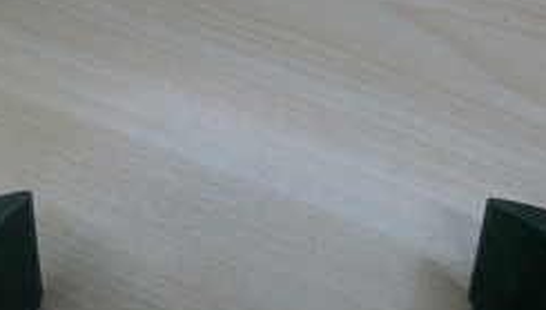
In the comparison between the point at (114, 212) and the point at (315, 23), the closer to the camera is the point at (114, 212).
In the comparison between the point at (491, 25) and the point at (215, 246), the closer to the camera is the point at (215, 246).
In the comparison between the point at (264, 36) and the point at (400, 297), the closer to the camera is the point at (400, 297).
The distance of the point at (400, 297) from the point at (215, 246) is about 2.5 cm.
The camera's distance to the point at (279, 219) comes out to 6.9 cm.
